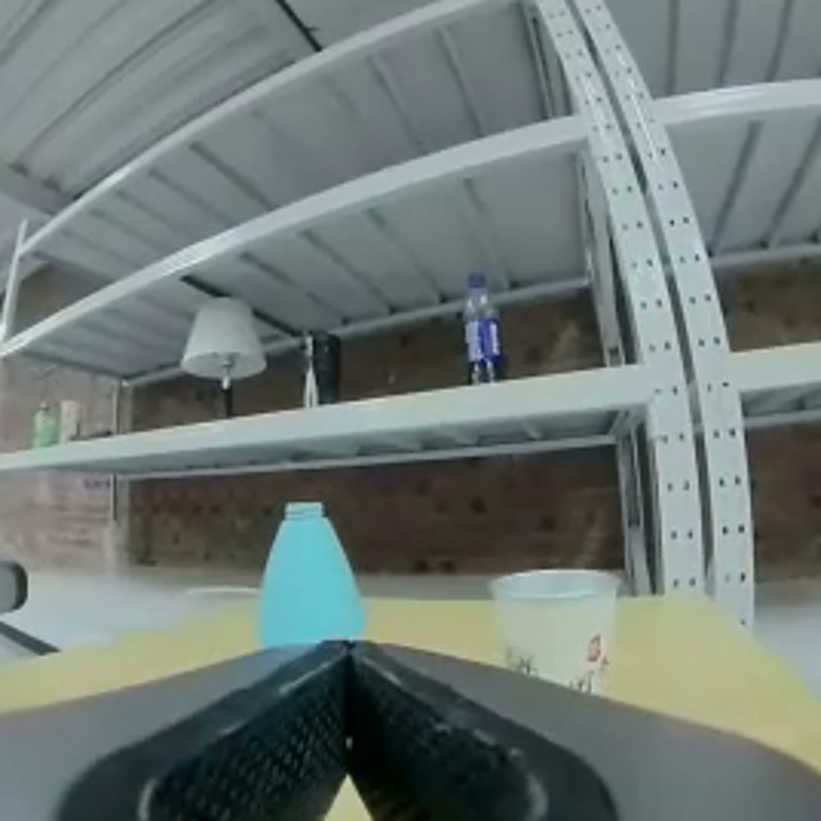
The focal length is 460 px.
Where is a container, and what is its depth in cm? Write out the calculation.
Location: (307, 571)
Opposite edges: (264, 575), (353, 575)
Apparent size = 353 - 264 = 89 px
True size ~ 6.0 cm
Depth = focal length * true size / apparent size = 460 * 6.0 / 89 = 31.0 cm
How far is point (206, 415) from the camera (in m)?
1.78
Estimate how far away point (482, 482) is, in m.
1.25
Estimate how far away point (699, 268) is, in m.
0.53
